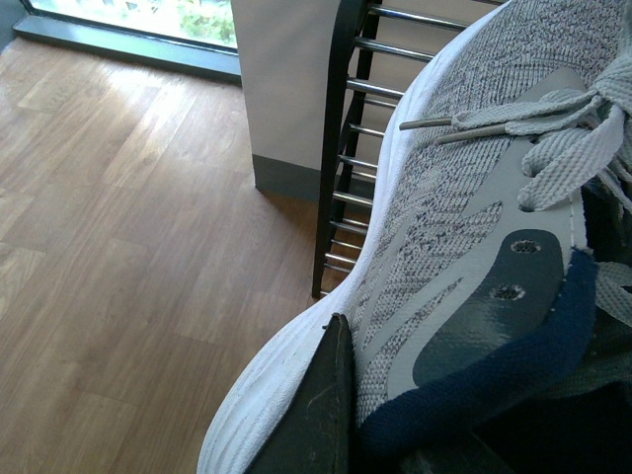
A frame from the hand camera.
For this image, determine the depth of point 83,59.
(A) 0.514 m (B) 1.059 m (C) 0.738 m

(B)

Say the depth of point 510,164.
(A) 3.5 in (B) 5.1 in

(A)

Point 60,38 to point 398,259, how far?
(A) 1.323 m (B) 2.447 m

(A)

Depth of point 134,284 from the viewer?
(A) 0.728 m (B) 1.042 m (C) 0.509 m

(A)

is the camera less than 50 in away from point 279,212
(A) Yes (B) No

(A)

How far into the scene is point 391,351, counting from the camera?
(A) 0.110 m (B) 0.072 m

(B)

